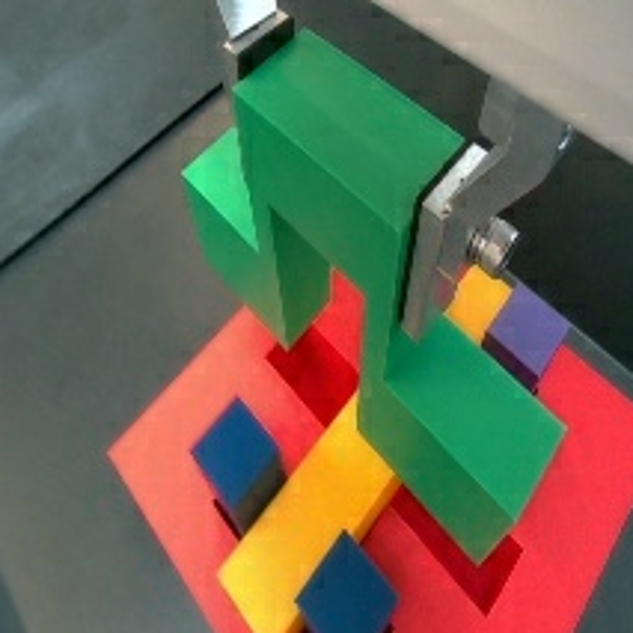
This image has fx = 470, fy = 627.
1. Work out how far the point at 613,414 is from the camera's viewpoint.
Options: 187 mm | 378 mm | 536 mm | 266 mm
266 mm
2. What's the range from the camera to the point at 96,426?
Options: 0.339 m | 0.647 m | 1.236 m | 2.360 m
0.339 m
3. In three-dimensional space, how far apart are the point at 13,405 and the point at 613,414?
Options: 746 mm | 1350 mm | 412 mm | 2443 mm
412 mm
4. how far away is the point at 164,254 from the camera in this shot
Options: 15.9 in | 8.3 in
15.9 in
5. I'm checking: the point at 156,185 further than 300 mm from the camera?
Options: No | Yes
Yes
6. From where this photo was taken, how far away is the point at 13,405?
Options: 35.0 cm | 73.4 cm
35.0 cm
